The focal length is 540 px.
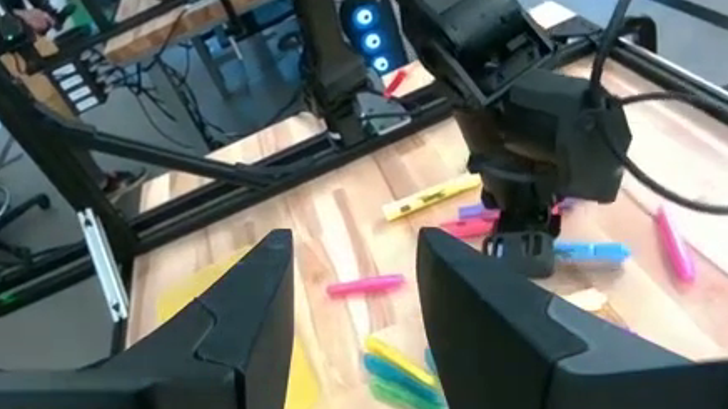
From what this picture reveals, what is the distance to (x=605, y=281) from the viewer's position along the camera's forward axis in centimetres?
52.7

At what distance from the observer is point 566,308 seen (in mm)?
78

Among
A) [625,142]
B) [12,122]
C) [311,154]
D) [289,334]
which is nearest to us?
[289,334]

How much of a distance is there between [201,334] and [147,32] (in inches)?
67.45

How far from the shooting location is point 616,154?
38.3 centimetres

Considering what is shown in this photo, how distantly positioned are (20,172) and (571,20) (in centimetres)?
309.4

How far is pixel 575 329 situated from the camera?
2.79 inches

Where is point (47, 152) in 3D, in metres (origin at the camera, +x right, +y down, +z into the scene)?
(-0.395, -0.064, 0.641)

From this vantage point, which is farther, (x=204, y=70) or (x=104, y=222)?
(x=204, y=70)

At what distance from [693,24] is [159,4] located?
79.57 inches

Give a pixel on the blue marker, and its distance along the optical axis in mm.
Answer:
(590, 251), 537 mm

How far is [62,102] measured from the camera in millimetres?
1688

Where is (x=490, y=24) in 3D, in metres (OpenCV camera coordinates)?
(0.089, -0.129, 0.388)

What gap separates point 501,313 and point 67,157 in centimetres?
70.5

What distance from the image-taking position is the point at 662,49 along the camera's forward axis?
2129 millimetres

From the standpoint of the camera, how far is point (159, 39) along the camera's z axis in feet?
5.149

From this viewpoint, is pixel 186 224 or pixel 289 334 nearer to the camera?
pixel 289 334

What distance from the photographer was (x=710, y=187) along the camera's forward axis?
564mm
